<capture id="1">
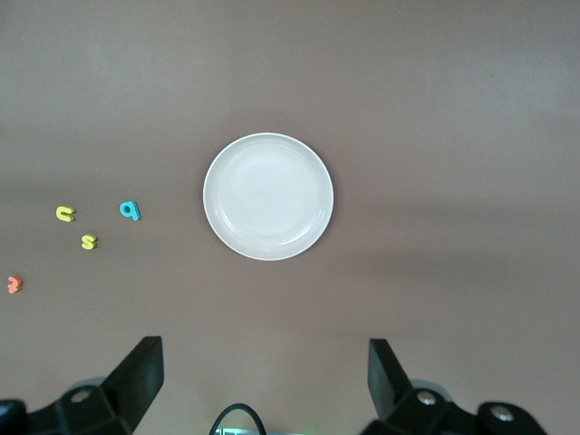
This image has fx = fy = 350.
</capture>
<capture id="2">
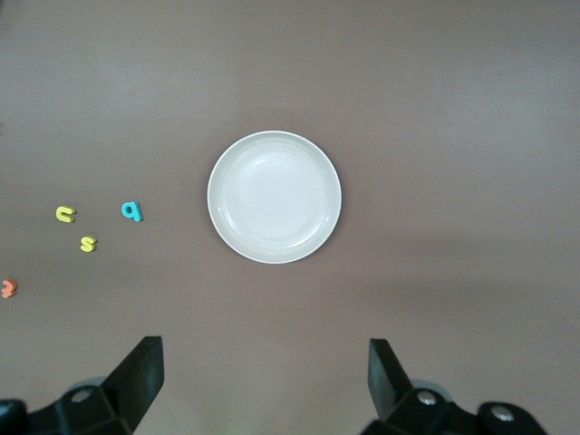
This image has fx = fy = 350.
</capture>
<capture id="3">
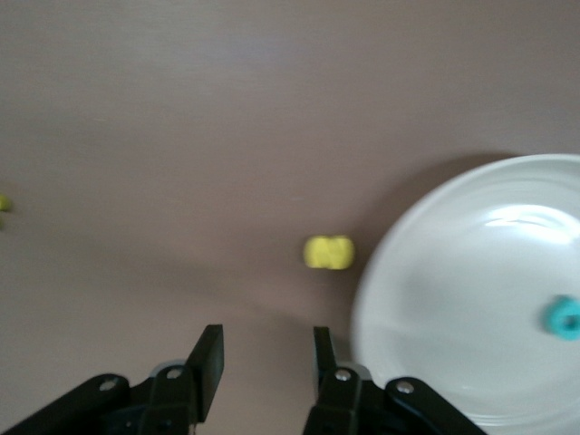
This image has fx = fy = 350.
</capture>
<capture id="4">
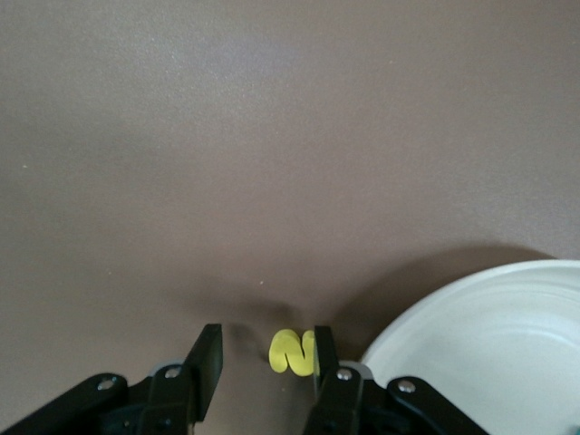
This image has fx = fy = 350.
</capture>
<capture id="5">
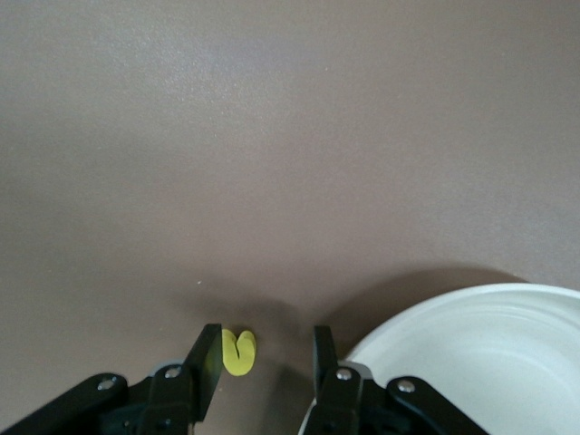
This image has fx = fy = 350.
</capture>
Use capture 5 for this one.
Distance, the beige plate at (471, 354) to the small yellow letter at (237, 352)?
116 millimetres

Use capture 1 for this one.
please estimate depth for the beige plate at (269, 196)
554 millimetres

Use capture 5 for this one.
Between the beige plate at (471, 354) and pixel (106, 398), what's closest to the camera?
pixel (106, 398)

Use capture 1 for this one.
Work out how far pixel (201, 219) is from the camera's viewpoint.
572 millimetres

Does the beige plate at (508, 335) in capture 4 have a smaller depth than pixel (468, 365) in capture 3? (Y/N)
Y

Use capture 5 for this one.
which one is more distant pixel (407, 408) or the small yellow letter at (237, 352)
the small yellow letter at (237, 352)

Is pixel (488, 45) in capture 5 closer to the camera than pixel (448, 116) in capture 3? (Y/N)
Y

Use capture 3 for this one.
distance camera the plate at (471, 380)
230 millimetres

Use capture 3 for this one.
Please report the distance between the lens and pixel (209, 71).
201 millimetres

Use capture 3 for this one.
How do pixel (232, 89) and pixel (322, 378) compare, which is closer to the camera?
pixel (322, 378)

